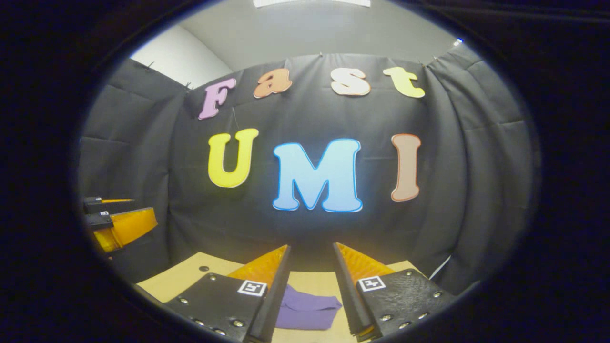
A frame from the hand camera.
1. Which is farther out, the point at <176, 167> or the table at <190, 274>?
The point at <176, 167> is the farther one.
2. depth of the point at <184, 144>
Roughly 69.4 centimetres.
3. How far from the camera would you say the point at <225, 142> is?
About 62.7 centimetres from the camera.
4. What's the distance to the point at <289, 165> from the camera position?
About 56.0 centimetres from the camera.
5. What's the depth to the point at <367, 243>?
It's roughly 52.2 centimetres from the lens.
